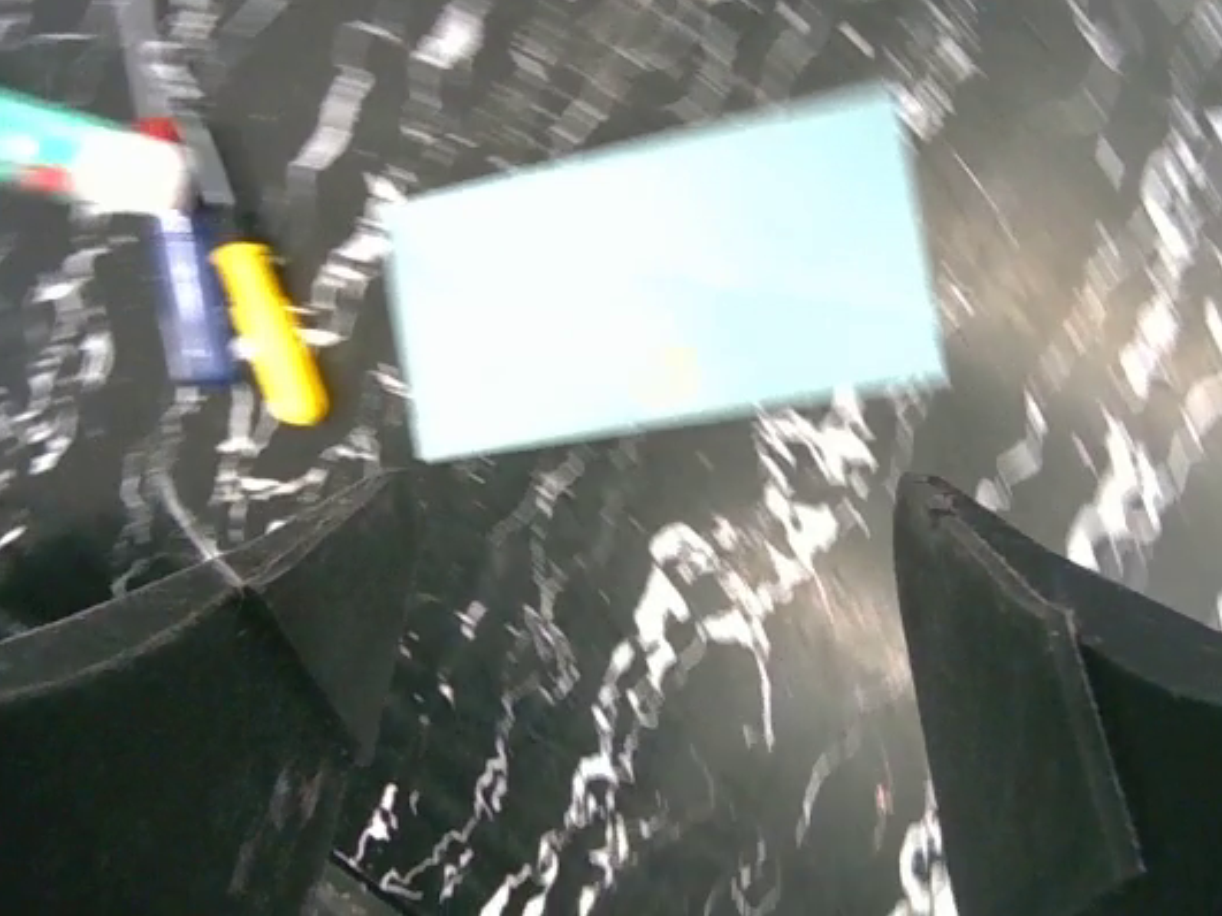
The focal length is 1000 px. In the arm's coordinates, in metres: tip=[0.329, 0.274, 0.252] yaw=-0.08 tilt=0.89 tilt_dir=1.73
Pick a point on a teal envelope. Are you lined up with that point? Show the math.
Teal envelope: at (670, 279)
Spot straight below the gripper: (850, 411)
Error right in the picture: about -0.071 m
Error up in the picture: about 0.051 m
Picture right, in the arm's axes = (cos(yaw), sin(yaw)) = (cos(-0.08), sin(-0.08)) = (0.997, -0.080)
Picture up, in the arm's axes = (-sin(yaw), cos(yaw)) = (0.080, 0.997)
Move = error right * picture right + error up * picture up = -0.071 * (0.997, -0.080) + 0.051 * (0.080, 0.997) = (-0.067, 0.057) m
Goal = tip + move = (0.329, 0.274) + (-0.067, 0.057) = (0.262, 0.331) m
Length of the move = sqrt((-0.067)^2 + 0.057^2) = 0.088 m
Lined up (within 0.02 m)? 0.088 >= 0.02, so no
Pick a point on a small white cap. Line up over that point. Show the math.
Small white cap: at (130, 169)
Spot straight below the gripper: (850, 411)
Error right in the picture: about -0.134 m
Error up in the picture: about 0.062 m
Picture right, in the arm's axes = (cos(yaw), sin(yaw)) = (cos(-0.08), sin(-0.08)) = (0.997, -0.080)
Picture up, in the arm's axes = (-sin(yaw), cos(yaw)) = (0.080, 0.997)
Move = error right * picture right + error up * picture up = -0.134 * (0.997, -0.080) + 0.062 * (0.080, 0.997) = (-0.129, 0.073) m
Goal = tip + move = (0.329, 0.274) + (-0.129, 0.073) = (0.200, 0.347) m
Length of the move = sqrt((-0.129)^2 + 0.073^2) = 0.148 m
Already lined up (within 0.02 m)? 0.148 >= 0.02, so no
